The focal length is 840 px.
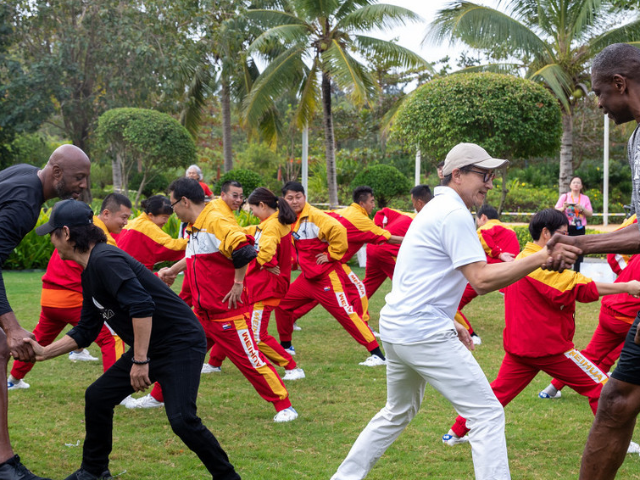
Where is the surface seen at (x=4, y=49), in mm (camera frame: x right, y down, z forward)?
(-8126, -4922, 22343)

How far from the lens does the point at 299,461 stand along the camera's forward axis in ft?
18.6

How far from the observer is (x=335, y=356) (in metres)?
9.60

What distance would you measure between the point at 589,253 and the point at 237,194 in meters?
6.12

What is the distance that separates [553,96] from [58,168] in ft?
53.3

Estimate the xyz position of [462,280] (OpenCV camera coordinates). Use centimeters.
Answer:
(73, 21, 425)

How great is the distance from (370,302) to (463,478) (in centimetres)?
827

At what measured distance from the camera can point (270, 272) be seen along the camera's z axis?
8.32 m

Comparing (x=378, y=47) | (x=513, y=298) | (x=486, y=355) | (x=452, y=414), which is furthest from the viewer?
(x=378, y=47)

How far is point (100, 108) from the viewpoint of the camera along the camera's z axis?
82.8 ft

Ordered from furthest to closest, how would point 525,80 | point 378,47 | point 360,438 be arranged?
1. point 378,47
2. point 525,80
3. point 360,438

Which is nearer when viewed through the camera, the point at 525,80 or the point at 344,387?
the point at 344,387

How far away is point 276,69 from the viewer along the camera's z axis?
24894 mm

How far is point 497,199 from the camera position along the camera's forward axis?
3214 cm

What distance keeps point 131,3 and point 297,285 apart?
16.3 m

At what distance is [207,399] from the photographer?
7.54m

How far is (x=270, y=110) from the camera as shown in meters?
29.1

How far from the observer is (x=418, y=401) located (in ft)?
14.7

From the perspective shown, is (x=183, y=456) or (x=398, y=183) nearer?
(x=183, y=456)

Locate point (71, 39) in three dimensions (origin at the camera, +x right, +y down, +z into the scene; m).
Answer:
(-6.91, -5.60, 23.98)

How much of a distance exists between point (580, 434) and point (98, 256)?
3.81m

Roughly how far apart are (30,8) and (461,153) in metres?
22.3

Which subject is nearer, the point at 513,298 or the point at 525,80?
the point at 513,298
